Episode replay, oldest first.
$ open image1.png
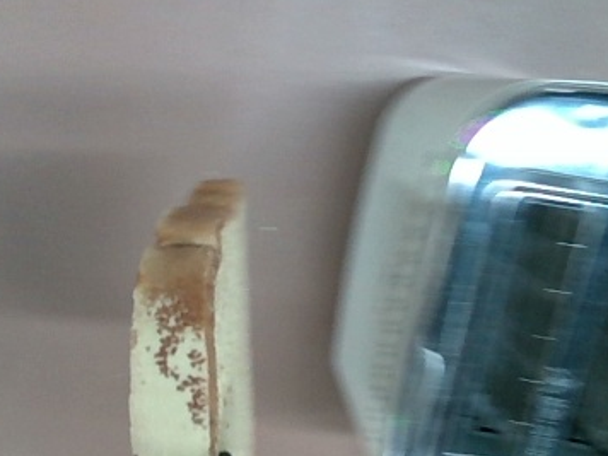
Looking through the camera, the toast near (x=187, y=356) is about 0.136m away.
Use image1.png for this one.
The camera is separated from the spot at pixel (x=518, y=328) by 0.353m.
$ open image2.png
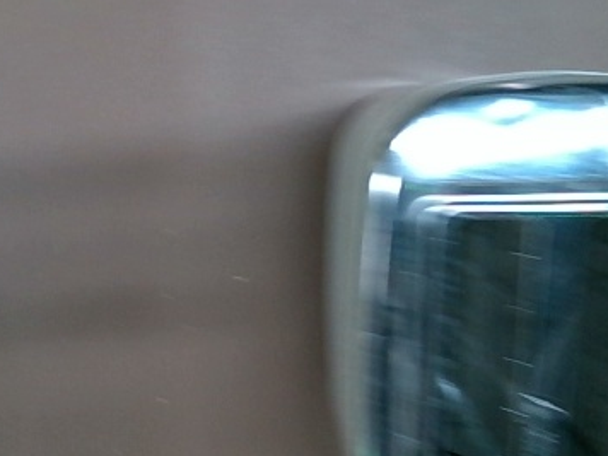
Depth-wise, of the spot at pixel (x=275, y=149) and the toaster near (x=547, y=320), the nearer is the toaster near (x=547, y=320).
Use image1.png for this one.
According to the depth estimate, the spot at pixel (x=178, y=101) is 0.461m from the camera.
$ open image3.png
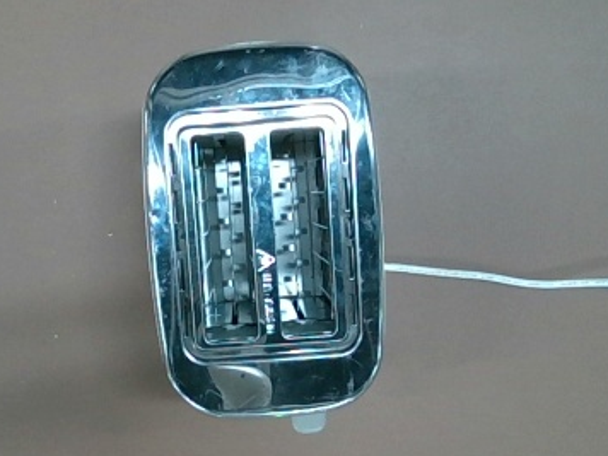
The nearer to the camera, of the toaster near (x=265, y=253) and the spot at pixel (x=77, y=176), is the toaster near (x=265, y=253).
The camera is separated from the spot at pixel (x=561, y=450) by 0.654m.
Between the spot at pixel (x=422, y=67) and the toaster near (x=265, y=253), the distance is 0.275m.
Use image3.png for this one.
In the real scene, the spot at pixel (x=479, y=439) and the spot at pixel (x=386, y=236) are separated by 0.215m, point to point.
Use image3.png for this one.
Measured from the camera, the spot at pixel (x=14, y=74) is 0.585m away.
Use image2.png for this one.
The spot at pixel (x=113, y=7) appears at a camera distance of 0.429m.
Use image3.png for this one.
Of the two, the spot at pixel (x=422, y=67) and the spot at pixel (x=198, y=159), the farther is the spot at pixel (x=422, y=67).
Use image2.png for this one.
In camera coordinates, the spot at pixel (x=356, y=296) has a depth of 0.301m.
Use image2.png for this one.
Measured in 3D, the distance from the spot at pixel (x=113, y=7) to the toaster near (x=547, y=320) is 0.323m.
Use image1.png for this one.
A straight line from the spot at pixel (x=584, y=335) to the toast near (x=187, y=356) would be 0.309m long.
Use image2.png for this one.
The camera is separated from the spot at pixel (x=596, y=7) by 0.447m.
